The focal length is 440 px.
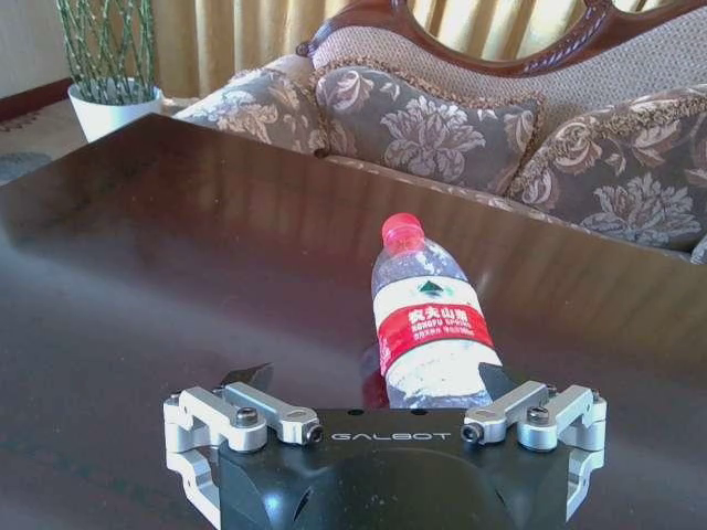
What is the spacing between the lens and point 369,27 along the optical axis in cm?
143.6

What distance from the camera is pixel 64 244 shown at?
336 millimetres

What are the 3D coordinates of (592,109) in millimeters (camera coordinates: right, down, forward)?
(743, -504, 1348)

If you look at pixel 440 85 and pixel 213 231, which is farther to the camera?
pixel 440 85

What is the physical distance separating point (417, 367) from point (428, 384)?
0.46 inches

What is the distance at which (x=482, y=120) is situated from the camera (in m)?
1.306

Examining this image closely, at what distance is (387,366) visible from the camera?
0.245m

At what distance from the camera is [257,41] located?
6.942 feet

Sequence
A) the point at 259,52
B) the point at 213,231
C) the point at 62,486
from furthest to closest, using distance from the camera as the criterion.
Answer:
the point at 259,52 → the point at 213,231 → the point at 62,486

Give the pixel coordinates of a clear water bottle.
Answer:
(430, 320)

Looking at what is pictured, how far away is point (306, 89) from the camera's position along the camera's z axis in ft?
4.436

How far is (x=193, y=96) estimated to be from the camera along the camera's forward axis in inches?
93.66

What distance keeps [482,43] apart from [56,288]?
201.9 cm

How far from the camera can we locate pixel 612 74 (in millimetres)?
1324

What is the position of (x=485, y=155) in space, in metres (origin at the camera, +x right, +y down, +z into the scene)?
(0.397, -0.353, 1.320)

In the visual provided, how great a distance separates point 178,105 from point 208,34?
17.34 inches

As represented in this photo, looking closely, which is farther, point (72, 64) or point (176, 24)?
point (176, 24)
